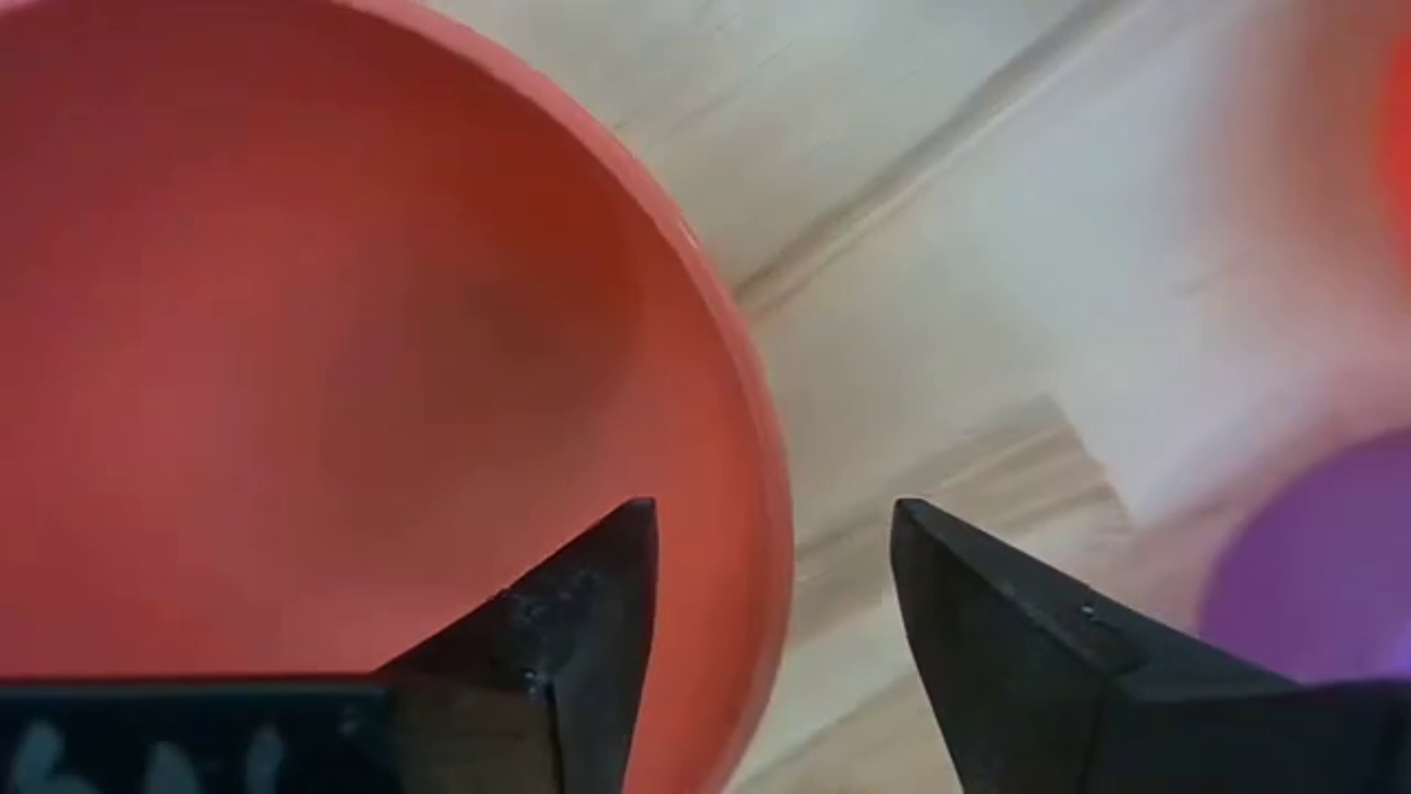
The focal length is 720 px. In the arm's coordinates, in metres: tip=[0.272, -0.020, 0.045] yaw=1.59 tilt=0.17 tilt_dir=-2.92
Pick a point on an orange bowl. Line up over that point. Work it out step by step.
Orange bowl: pixel (375, 345)
Spot straight below the gripper: (767, 455)
Gap right in the image ≈ -0.089 m
Gap up in the image ≈ 0.023 m
Image right, in the arm's axes = (cos(yaw), sin(yaw)) = (cos(1.59), sin(1.59)) = (-0.019, 1.000)
Image up, in the arm's axes = (-sin(yaw), cos(yaw)) = (-1.000, -0.019)
Move = gap right × image right + gap up × image up = -0.089 × (-0.019, 1.000) + 0.023 × (-1.000, -0.019) = (-0.021, -0.089) m
Target = tip + move = (0.272, -0.020) + (-0.021, -0.089) = (0.251, -0.109) m
Length of the move = √((-0.021)² + (-0.089)²) = 0.091 m
Already lined up (within 0.02 m)? 0.091 ≥ 0.02, so no
